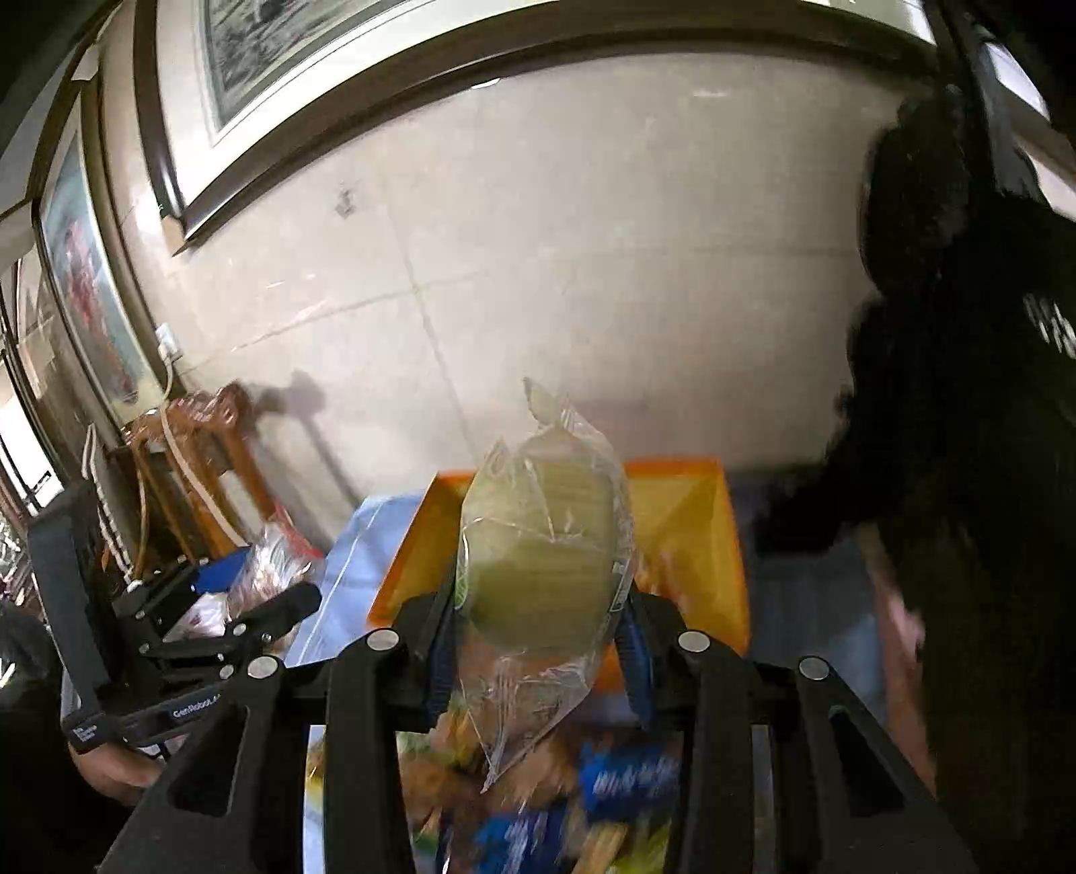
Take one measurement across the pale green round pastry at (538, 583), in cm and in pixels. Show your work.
Real span: about 4.4 cm
Edge pixels: (457, 581), (629, 586)
Apparent span = sqrt((629 - 457)^2 + (586 - 581)^2) = 172 px
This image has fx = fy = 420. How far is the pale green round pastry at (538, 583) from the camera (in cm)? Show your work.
Depth = focal length * real span / apparent span = 420 * 4.4 / 172 = 10.7 cm
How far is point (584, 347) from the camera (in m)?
0.435
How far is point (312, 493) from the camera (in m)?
0.759
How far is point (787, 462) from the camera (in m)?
0.459
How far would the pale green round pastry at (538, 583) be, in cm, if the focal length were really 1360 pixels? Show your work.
Depth = focal length * real span / apparent span = 1360 * 4.4 / 172 = 34.8 cm
